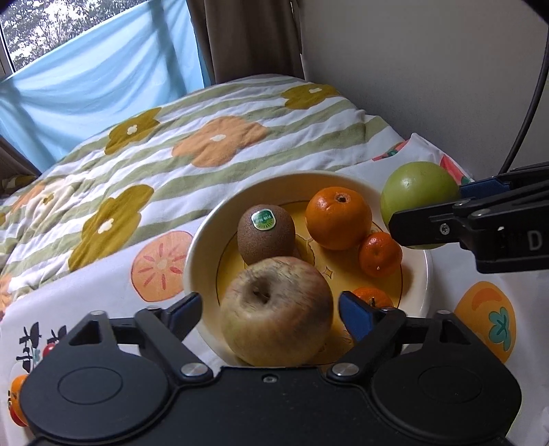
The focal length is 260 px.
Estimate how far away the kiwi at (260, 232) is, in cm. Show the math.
Actual size ≈ 4.8 cm
Edges: (237, 238), (294, 226)
Size in pixels = √((294 - 237)² + (238 - 226)²) = 58 px
Depth = focal length · actual size / size in pixels = 260 · 4.8 / 58 = 21.5 cm
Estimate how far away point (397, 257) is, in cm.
18.0
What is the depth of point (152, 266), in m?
0.246
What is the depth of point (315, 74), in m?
1.100
